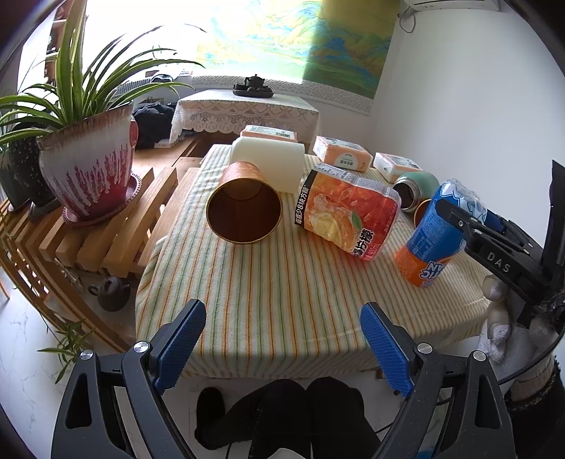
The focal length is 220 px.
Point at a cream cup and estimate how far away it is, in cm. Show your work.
Position in the image: (267, 161)
Endpoints: (228, 159), (304, 169)
Apparent span = sqrt((304 - 228)^2 + (169 - 159)^2) = 77 px
Actual span: about 9.7 cm
Distance from the camera = focal length * actual span / apparent span = 220 * 9.7 / 77 = 27.7 cm
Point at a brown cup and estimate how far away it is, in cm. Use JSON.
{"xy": [243, 208], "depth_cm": 25.9}
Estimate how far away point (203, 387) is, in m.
0.646
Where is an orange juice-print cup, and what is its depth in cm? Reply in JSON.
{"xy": [348, 215], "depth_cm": 19.3}
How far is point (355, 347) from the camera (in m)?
0.159
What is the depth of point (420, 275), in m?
0.215
